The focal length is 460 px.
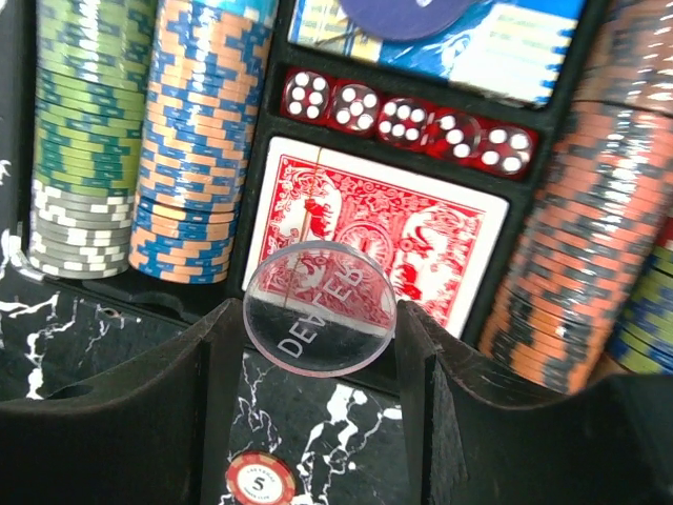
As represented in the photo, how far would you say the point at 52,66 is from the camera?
158 millimetres

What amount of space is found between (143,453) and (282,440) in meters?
0.196

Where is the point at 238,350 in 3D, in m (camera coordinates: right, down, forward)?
(-0.027, 0.027, 0.125)

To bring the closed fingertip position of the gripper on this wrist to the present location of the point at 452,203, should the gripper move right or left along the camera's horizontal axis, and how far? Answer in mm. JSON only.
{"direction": "right", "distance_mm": 48}

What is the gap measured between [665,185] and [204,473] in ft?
0.482

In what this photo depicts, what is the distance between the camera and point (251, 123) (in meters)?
0.167

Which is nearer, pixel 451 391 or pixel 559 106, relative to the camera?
pixel 451 391

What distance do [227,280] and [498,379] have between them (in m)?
0.134

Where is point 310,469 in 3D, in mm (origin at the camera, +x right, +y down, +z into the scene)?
(-14, 119, 247)

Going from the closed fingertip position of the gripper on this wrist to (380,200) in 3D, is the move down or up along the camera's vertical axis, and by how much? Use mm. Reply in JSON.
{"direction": "up", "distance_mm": 39}

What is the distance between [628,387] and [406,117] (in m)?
0.137

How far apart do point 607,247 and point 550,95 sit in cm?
5.4

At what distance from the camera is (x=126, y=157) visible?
17.5 cm

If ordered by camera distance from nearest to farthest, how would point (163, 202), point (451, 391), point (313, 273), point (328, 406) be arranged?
point (451, 391) < point (313, 273) < point (163, 202) < point (328, 406)

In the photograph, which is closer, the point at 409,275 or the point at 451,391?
the point at 451,391

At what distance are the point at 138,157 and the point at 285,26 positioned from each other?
7.5cm

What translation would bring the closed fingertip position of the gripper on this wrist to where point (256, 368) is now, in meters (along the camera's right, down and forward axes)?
(-0.036, 0.041, 0.086)

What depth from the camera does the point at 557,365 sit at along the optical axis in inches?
5.97

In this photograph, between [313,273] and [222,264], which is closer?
[313,273]

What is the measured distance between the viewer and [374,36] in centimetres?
14.4

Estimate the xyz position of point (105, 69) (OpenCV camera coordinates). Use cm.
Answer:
(-8.0, -6.3, 15.9)

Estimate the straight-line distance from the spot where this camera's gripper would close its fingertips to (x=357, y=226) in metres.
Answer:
0.040

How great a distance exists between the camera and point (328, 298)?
142 millimetres

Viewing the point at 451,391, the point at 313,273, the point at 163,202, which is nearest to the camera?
the point at 451,391

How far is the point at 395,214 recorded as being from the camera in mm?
170

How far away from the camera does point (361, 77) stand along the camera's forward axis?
0.538ft

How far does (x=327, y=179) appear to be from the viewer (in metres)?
0.171
